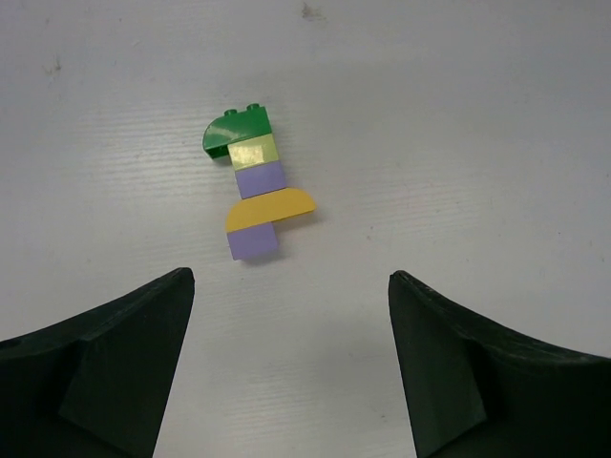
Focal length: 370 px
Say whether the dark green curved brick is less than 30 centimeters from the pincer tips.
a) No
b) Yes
b) Yes
